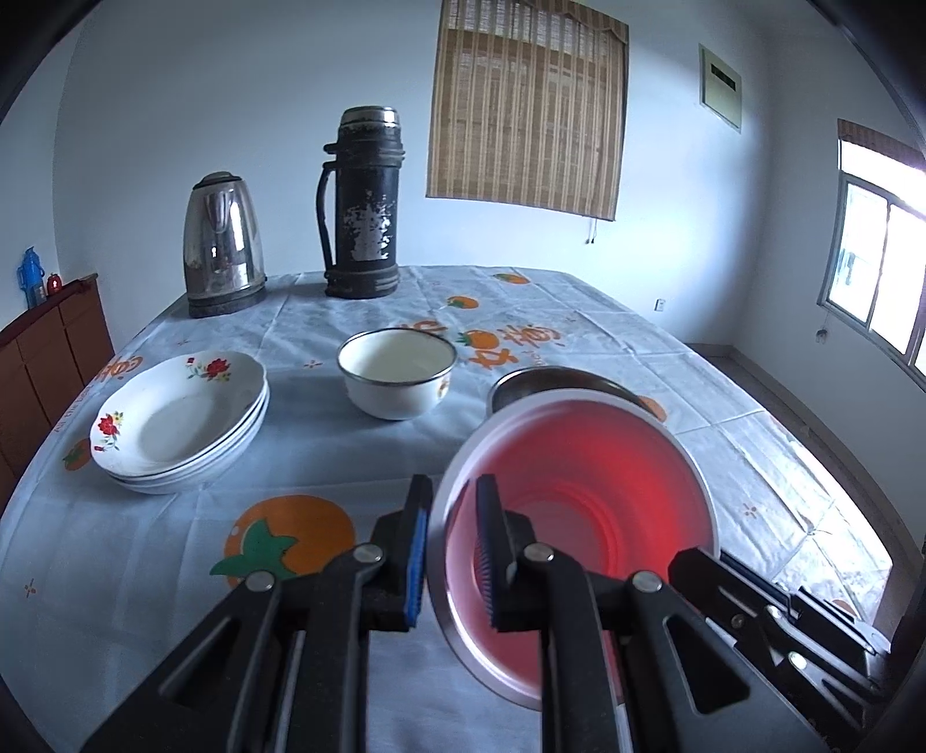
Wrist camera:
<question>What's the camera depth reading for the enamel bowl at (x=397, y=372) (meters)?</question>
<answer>Roughly 0.350 m.</answer>
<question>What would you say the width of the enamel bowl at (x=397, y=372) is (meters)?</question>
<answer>It's about 0.088 m across.</answer>
